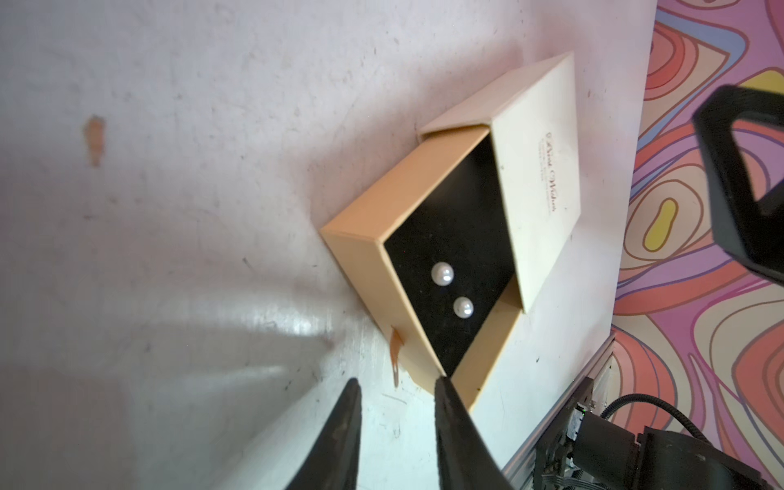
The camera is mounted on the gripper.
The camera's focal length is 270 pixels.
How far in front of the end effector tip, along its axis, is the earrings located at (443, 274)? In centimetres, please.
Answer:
2.2 centimetres
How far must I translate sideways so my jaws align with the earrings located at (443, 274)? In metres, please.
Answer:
right 0.018 metres
